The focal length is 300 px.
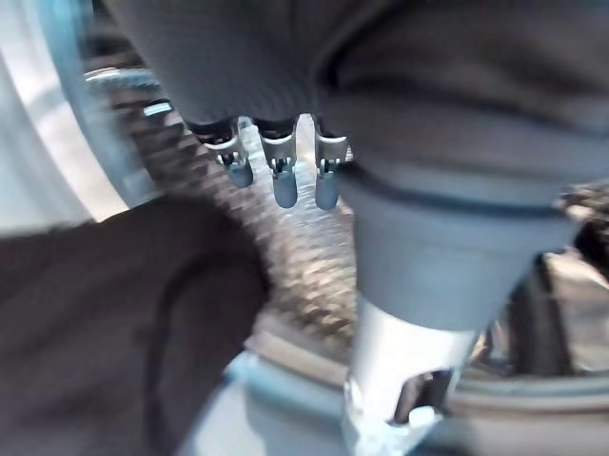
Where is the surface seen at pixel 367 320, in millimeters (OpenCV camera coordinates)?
(14, 19, 75)

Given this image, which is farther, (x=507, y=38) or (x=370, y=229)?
(x=370, y=229)

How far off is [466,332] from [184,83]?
7.8cm

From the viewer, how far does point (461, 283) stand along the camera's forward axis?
6.0 cm

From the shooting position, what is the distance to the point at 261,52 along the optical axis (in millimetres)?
52

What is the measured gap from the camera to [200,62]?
56mm

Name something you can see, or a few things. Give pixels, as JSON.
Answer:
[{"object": "dark cloth", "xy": [104, 323]}]

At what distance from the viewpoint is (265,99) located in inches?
2.71

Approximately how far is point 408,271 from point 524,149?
31mm

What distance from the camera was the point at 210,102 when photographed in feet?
0.23

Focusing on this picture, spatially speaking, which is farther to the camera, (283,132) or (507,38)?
(283,132)

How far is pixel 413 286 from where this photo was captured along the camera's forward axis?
0.06 m

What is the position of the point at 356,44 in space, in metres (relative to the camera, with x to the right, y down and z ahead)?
(0.006, -0.028, 0.042)

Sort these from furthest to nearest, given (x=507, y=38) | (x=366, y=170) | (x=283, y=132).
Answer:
1. (x=283, y=132)
2. (x=366, y=170)
3. (x=507, y=38)

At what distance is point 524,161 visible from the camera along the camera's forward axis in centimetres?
3.9

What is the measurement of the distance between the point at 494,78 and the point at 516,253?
3.1cm

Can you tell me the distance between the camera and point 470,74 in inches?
1.53
